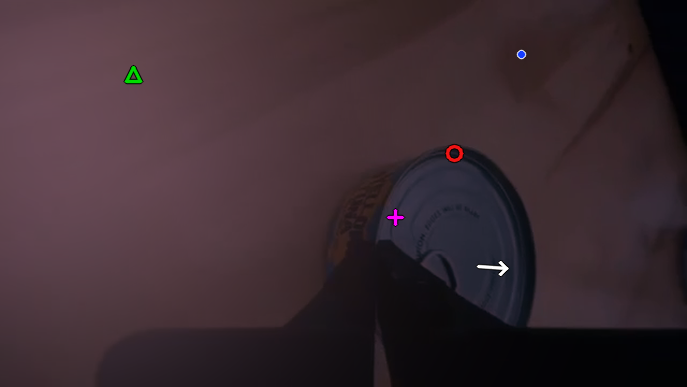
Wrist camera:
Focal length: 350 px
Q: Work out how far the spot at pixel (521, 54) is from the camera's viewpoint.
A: Approx. 20.7 cm.
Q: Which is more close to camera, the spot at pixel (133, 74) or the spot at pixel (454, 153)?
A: The spot at pixel (133, 74).
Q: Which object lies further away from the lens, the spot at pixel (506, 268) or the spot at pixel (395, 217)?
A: The spot at pixel (506, 268).
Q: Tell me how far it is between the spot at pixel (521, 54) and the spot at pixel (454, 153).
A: Approx. 11.5 cm.
